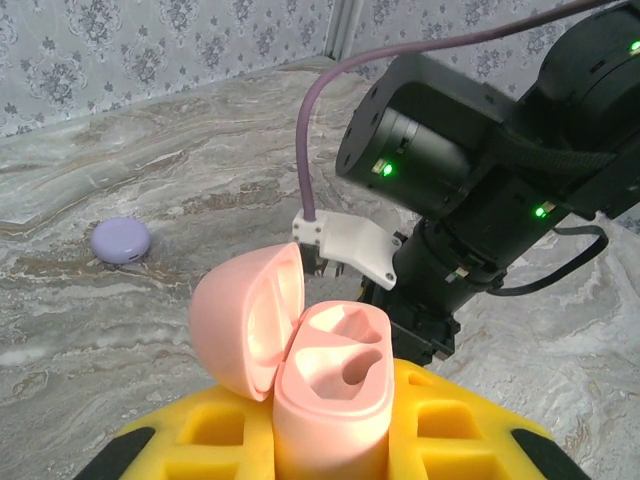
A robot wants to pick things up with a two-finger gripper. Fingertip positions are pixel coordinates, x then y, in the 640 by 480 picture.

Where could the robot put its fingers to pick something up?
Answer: [[79, 254], [162, 238]]

